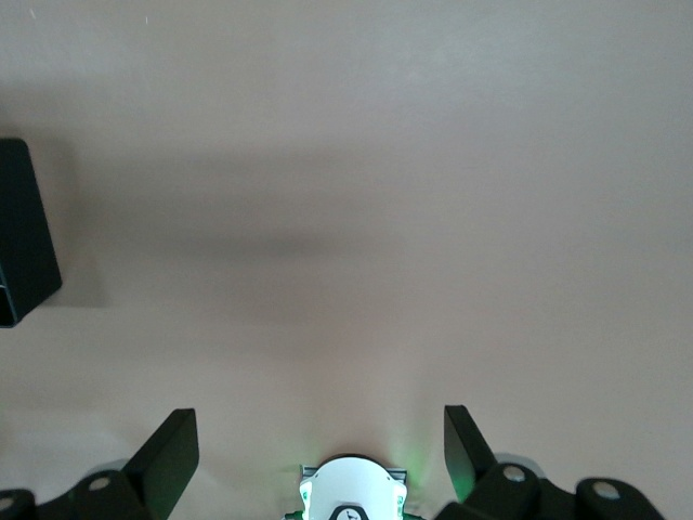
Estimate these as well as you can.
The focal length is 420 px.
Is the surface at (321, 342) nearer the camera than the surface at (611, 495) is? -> nope
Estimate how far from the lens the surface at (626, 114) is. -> Measured from the camera, the surface at (626, 114) is 50.0 cm away.
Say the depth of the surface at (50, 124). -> The distance from the camera to the surface at (50, 124) is 54.7 cm.
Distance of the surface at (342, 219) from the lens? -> The camera is separated from the surface at (342, 219) by 57.1 cm.
